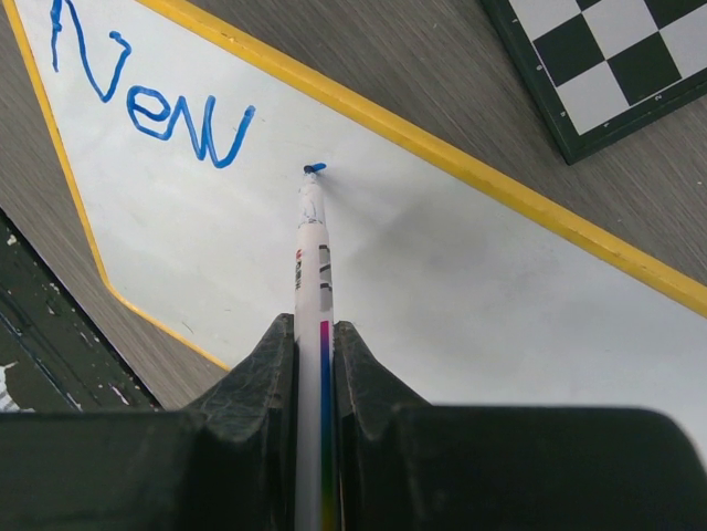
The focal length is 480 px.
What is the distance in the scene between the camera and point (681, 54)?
0.325 m

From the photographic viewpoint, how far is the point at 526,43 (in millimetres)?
332

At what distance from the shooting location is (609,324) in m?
0.154

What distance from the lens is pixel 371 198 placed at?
162 mm

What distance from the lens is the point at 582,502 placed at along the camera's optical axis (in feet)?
0.103

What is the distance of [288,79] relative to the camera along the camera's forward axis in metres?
0.146

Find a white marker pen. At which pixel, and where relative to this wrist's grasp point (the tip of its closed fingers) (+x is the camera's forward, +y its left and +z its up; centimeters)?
(310, 254), offset (-1.4, 0.0, 2.3)

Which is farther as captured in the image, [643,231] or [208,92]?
[643,231]

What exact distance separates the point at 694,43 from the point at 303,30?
0.869ft

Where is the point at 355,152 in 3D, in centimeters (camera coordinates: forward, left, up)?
(15.2, 0.0, 3.6)

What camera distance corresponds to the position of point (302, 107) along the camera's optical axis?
0.151m

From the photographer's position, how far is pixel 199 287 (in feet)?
0.963

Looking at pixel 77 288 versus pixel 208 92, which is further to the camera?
pixel 77 288

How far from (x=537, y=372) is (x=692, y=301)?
6.6 cm

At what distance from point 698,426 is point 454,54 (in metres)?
0.284

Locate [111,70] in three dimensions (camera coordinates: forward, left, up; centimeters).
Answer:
(18.6, 9.7, 7.8)

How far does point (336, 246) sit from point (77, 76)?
0.444 feet

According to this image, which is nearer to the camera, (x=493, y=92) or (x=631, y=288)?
(x=631, y=288)
